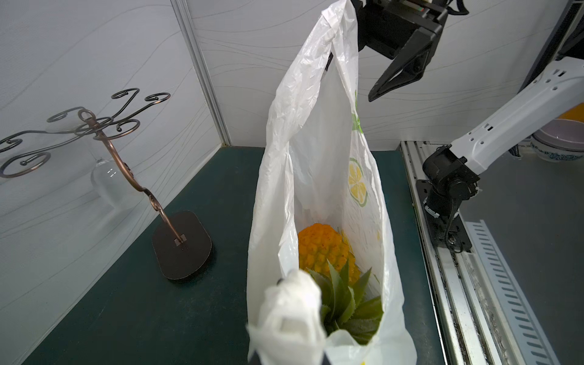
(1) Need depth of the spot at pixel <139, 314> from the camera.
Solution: 41.5cm
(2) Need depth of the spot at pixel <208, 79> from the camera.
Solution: 78.0cm
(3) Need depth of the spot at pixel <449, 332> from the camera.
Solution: 32.8cm
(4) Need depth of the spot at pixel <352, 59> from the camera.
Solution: 19.3cm
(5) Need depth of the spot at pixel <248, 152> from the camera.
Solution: 82.3cm
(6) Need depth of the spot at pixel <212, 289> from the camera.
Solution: 43.2cm
